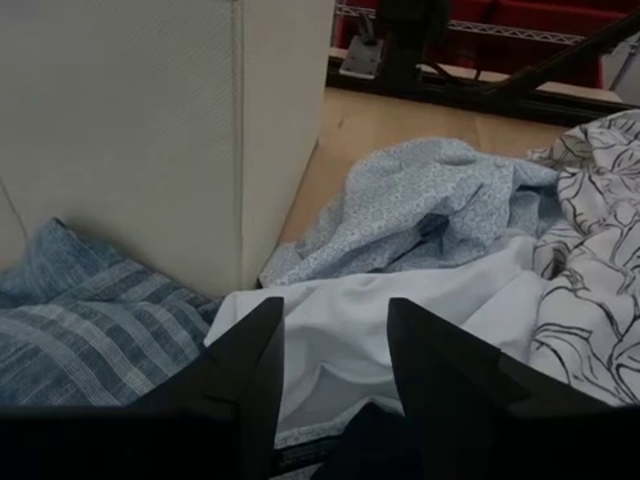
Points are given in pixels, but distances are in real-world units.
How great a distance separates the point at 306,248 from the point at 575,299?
18.3cm

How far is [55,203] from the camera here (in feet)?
0.740

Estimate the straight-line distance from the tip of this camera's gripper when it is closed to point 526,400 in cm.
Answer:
5.5

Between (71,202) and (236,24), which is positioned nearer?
(236,24)

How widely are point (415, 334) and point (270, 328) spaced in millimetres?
29

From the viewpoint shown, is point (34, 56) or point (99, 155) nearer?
point (34, 56)

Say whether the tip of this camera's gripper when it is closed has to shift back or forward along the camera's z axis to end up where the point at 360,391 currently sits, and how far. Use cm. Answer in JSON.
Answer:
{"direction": "forward", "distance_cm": 9.3}

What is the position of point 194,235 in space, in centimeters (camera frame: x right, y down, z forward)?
(-6.6, -0.2, 22.2)

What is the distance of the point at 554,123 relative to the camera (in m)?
0.610

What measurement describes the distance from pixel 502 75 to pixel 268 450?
2.501 ft

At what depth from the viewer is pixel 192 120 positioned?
0.586 ft

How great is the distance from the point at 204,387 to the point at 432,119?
574mm

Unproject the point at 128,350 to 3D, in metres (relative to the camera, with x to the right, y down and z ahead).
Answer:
(-0.096, 0.055, 0.209)

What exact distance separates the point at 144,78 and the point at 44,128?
0.064m

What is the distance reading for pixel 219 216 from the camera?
21.1 cm

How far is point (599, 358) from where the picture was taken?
0.178m

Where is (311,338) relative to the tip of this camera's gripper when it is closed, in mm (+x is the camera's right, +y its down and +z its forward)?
(-9, 25, 86)

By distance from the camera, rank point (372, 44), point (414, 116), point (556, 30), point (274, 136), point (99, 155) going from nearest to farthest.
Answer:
point (99, 155) < point (274, 136) < point (414, 116) < point (372, 44) < point (556, 30)

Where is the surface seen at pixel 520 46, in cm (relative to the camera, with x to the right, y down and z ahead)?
(78.9, -76.6, 173.6)

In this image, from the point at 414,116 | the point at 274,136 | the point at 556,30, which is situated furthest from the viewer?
the point at 556,30

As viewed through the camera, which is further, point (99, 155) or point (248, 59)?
point (99, 155)

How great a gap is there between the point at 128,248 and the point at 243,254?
6.7cm

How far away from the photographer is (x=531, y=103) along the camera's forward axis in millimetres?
613

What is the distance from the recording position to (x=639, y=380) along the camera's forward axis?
0.590 feet

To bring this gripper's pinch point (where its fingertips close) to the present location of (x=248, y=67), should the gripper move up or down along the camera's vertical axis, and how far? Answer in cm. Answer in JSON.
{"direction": "up", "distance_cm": 8.9}

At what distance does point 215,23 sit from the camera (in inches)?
5.95

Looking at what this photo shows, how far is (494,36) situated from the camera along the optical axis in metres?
1.736
